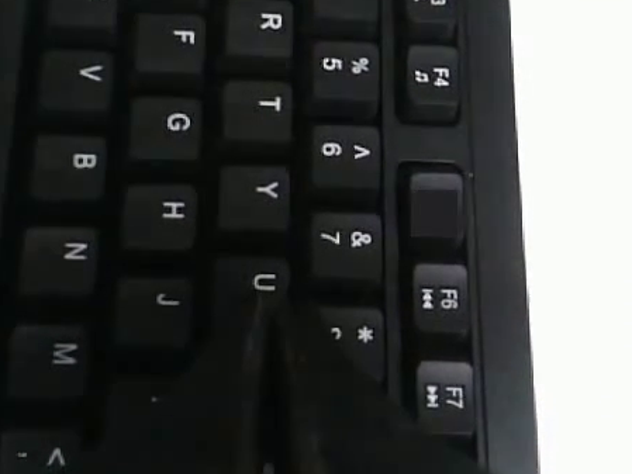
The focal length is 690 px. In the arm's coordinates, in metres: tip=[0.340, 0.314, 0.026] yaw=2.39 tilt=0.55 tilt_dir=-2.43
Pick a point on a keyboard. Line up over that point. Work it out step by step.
Keyboard: at (145, 101)
Where the gripper would land: (264, 375)
Offset right in the picture ≈ -0.025 m
Offset up in the picture ≈ 0.055 m
Picture right, in the arm's axes = (cos(yaw), sin(yaw)) = (cos(2.39), sin(2.39)) = (-0.731, 0.683)
Picture up, in the arm's axes = (-sin(yaw), cos(yaw)) = (-0.683, -0.731)
Move = offset right × picture right + offset up × picture up = -0.025 × (-0.731, 0.683) + 0.055 × (-0.683, -0.731) = (-0.019, -0.057) m
Goal = tip + move = (0.340, 0.314) + (-0.019, -0.057) = (0.321, 0.257) m
Length of the move = √((-0.019)² + (-0.057)²) = 0.060 m
Lined up before moving (within 0.02 m)? 0.060 ≥ 0.02, so no
